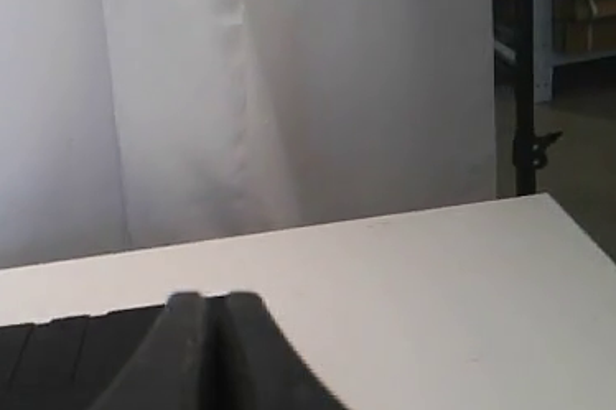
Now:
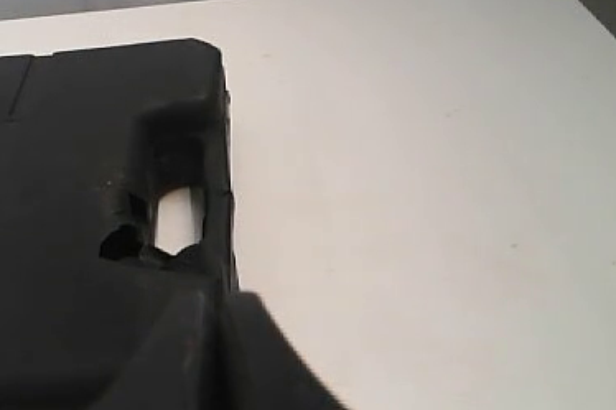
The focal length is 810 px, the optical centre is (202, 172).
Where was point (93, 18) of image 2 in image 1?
[137, 258]
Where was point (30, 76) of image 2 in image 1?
[87, 338]
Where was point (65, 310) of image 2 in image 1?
out of view
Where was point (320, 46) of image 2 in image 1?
[347, 284]
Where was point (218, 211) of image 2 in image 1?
out of view
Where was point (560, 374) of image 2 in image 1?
out of view
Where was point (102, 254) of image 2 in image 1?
out of view
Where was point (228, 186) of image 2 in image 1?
out of view
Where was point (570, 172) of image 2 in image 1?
out of view
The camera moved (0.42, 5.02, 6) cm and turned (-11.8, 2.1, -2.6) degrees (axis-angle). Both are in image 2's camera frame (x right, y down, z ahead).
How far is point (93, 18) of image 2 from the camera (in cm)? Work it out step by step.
Same point in image 1: (137, 258)
Lens distortion: small
Corrected for the turn = (137, 258) rotated by (11.8, -2.1, 2.6) degrees = (107, 87)
Disparity in y = 87 - 18 = 69 px
Pixels from centre = 87 - 172 = -85 px
Depth = (focal length * move down - pixels from centre * move ahead) / disparity = (810 * 5.02 - (-85) * 6) / 69 = (4066.2 - (-510)) / 69 = 4576.2 / 69 = 66.3 cm
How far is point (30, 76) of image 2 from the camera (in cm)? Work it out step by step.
Same point in image 1: (87, 338)
Lens distortion: small
Corrected for the turn = (87, 338) rotated by (11.8, -2.1, 2.6) degrees = (55, 163)
Disparity in y = 163 - 76 = 87 px
Pixels from centre = 163 - 172 = -9 px
Depth = (focal length * move down - pixels from centre * move ahead) / disparity = (810 * 5.02 - (-9) * 6) / 87 = (4066.2 - (-54)) / 87 = 4120.2 / 87 = 47.4 cm
